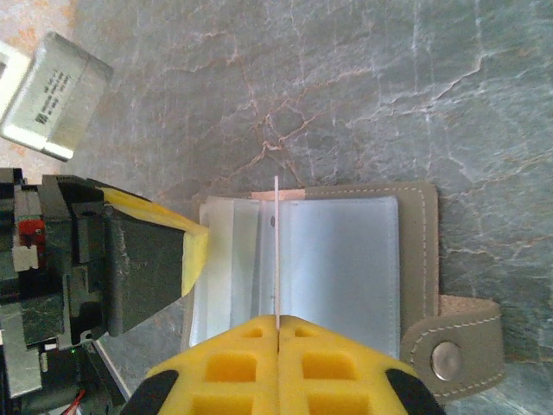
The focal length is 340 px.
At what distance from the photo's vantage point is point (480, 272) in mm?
110

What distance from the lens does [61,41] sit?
119 mm

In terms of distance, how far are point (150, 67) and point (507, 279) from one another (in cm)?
29.5

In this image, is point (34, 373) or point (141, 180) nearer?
point (34, 373)

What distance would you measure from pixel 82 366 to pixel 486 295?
414 millimetres

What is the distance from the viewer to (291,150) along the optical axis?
0.562ft

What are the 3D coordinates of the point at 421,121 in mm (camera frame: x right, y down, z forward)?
(53, -31, 125)

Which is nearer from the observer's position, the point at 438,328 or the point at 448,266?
the point at 438,328

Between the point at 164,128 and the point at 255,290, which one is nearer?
the point at 255,290

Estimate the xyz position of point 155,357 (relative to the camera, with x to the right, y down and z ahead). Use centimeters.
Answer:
(-10.2, 12.4, 27.3)

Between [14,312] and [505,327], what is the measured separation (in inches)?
6.37

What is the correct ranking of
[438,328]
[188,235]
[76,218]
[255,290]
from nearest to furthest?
[438,328], [76,218], [188,235], [255,290]

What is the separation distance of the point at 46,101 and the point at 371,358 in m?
0.135

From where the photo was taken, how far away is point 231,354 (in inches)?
2.80

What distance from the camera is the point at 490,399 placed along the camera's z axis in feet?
0.352

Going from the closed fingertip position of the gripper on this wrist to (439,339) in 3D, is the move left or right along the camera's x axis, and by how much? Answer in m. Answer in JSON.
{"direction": "right", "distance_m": 0.042}

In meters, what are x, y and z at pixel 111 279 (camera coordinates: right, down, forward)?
(-0.075, 0.033, 0.149)

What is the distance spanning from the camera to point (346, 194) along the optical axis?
146mm

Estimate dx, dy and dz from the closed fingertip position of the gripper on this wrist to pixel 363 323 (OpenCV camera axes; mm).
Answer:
(34, 14, 47)

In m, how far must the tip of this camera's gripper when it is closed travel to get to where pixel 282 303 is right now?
0.078

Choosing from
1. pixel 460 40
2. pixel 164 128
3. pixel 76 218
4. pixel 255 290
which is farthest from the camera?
pixel 164 128

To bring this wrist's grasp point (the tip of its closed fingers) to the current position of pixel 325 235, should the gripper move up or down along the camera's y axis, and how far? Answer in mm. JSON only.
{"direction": "up", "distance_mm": 21}

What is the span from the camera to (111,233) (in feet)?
0.466

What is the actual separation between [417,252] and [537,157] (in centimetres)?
4.8

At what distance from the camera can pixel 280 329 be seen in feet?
0.264

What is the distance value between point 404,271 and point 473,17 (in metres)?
0.092

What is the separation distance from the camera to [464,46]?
0.378ft
